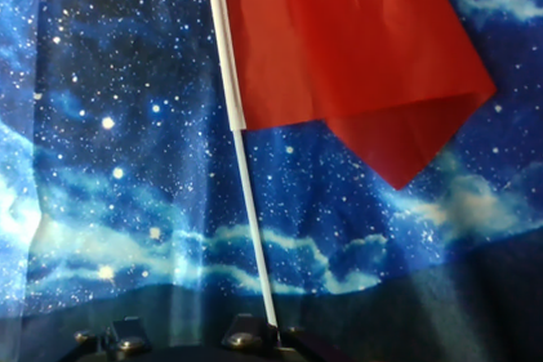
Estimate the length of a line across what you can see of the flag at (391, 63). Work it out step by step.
Physical size ~ 16.7 cm
Opposite edges: (236, 63), (481, 63)
Size in the image = 481 - 236 = 245 px
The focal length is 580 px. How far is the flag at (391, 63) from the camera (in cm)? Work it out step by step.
Depth = focal length * physical size / size in the image = 580 * 16.7 / 245 = 39.5 cm
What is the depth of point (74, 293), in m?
0.435
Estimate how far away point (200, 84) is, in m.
0.424
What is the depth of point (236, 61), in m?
0.419
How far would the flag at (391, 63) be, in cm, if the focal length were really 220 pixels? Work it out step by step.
Depth = focal length * physical size / size in the image = 220 * 16.7 / 245 = 15.0 cm
